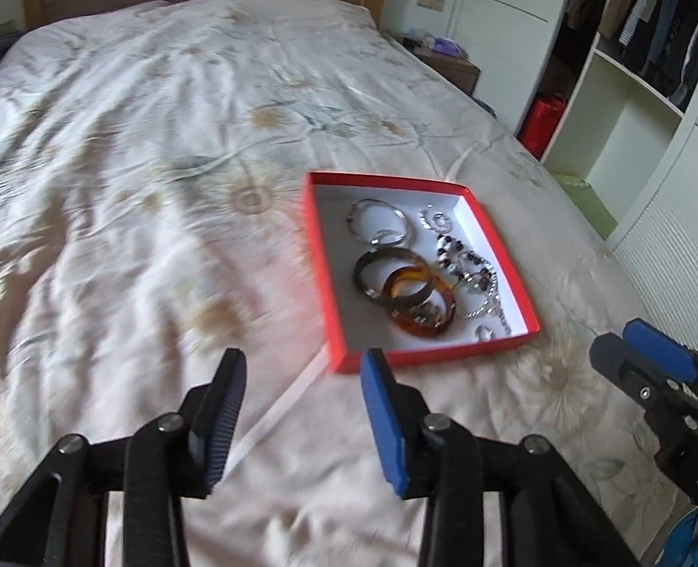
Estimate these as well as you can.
Query: Is the shallow red box seen at (322,277) less than 15 centimetres from the camera? Return a boolean.
Result: false
Query: Camera-to-wrinkled pale floral duvet seen at (83,203) range? Tell me briefly.
Result: Somewhere near 30.9 centimetres.
Query: The wrinkled pale floral duvet seen at (83,203) and the shallow red box seen at (322,277): distance? Tell me briefly.
Result: Estimated: 30.0 centimetres.
